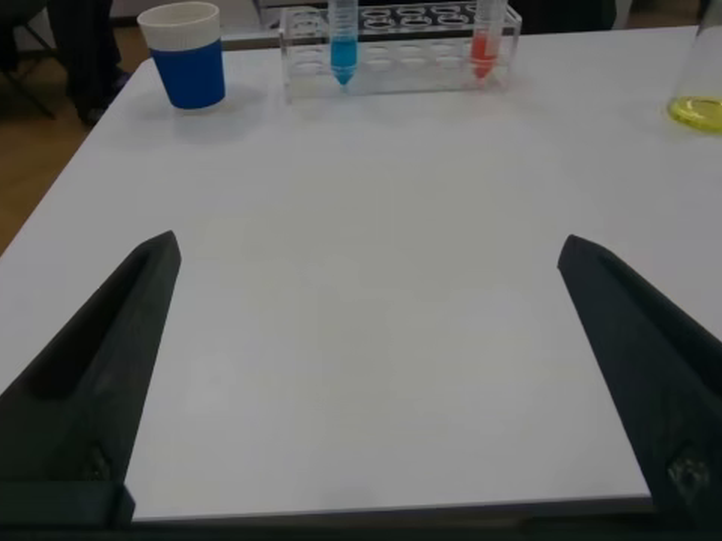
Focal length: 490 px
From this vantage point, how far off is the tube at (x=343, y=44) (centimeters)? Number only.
48.6
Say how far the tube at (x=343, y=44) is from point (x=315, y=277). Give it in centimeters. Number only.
28.6
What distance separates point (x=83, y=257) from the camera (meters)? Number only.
0.334
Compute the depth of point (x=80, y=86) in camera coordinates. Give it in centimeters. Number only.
198.4
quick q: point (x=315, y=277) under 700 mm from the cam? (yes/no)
Yes.
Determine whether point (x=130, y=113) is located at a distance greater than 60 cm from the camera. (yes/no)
No.
